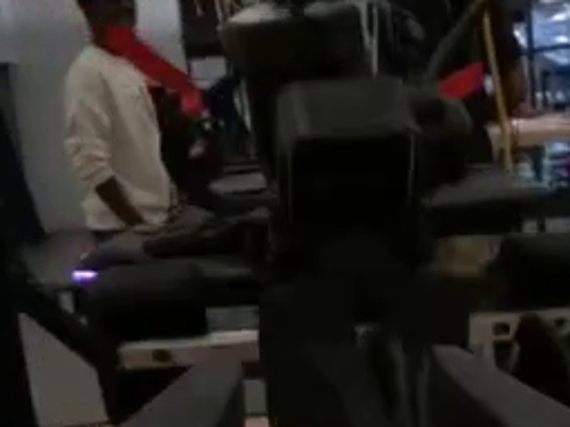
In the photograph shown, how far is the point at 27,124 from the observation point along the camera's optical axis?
205.33 inches

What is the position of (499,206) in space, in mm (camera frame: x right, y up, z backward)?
(294, 8, -1008)

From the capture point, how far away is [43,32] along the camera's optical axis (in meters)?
5.203

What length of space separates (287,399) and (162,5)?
5.256 meters

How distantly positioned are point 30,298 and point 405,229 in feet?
1.553

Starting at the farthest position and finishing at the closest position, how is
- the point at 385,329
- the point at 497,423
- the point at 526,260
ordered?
the point at 526,260
the point at 385,329
the point at 497,423

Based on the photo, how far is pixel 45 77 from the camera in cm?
522.7

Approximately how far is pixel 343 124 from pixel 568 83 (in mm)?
5195

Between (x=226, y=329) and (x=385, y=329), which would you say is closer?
(x=385, y=329)

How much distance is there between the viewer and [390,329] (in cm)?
23.4

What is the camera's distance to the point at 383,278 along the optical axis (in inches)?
9.87

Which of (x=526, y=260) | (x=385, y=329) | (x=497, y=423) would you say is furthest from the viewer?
(x=526, y=260)

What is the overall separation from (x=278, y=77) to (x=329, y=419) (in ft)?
0.478

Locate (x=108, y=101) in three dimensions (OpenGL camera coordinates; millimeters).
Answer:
(-584, 367, -2405)

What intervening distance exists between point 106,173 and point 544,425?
2443 millimetres

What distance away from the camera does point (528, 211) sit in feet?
3.342

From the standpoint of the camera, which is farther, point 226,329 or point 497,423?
point 226,329

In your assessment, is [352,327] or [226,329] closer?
[352,327]

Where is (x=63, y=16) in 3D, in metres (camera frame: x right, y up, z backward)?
(-1.585, 1.401, -5.220)

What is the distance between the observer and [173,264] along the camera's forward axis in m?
0.262

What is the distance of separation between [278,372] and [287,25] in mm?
142

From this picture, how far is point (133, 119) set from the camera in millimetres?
2419

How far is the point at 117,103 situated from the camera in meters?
2.400
